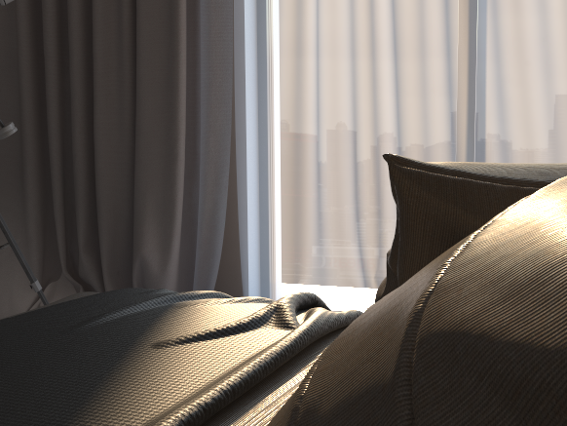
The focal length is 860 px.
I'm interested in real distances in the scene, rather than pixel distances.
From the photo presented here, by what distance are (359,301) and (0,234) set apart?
4.76ft

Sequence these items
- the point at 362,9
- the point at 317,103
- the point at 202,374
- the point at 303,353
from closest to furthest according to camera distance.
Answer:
the point at 202,374, the point at 303,353, the point at 362,9, the point at 317,103

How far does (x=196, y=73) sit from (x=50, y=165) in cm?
67

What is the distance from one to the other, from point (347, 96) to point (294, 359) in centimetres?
196

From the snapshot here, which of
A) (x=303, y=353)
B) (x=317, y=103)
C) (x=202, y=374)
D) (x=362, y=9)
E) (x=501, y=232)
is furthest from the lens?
(x=317, y=103)

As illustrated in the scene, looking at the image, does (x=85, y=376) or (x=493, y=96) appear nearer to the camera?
(x=85, y=376)

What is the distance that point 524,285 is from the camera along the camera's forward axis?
390 millimetres

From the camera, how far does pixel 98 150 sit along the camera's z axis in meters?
3.32

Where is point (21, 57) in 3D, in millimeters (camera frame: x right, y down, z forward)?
(-997, -602, 3411)

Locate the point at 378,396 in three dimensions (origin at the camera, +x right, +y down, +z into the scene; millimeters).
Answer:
(50, 97, 456)

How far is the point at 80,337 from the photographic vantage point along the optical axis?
144 cm

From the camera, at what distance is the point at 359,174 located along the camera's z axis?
317 cm

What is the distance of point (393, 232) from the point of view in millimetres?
3267

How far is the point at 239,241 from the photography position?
347 centimetres

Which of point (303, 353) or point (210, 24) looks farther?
point (210, 24)

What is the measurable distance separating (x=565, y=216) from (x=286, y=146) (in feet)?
9.26

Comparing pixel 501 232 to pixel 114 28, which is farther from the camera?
pixel 114 28

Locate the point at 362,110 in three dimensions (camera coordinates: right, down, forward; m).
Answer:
(0.29, -0.37, 3.11)

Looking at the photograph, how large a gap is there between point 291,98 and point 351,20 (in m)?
0.37

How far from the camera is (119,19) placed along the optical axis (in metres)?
3.29

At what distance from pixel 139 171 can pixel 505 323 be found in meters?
2.95

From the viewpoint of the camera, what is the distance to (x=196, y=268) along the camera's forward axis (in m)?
3.34

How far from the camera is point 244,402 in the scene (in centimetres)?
119
